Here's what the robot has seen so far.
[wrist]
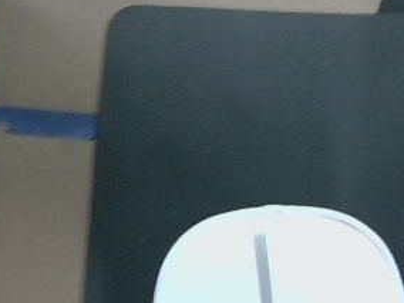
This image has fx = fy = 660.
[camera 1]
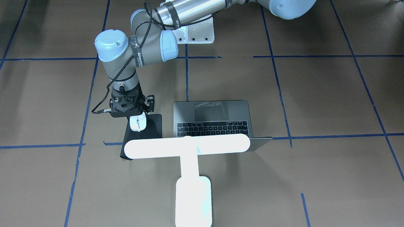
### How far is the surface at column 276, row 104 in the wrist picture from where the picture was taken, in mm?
approximately 240 millimeters

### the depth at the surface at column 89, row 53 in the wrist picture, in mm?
approximately 244 millimeters

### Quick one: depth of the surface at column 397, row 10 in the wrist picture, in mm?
approximately 242 millimeters

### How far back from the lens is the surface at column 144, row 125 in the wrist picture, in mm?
approximately 240 millimeters

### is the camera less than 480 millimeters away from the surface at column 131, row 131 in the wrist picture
yes

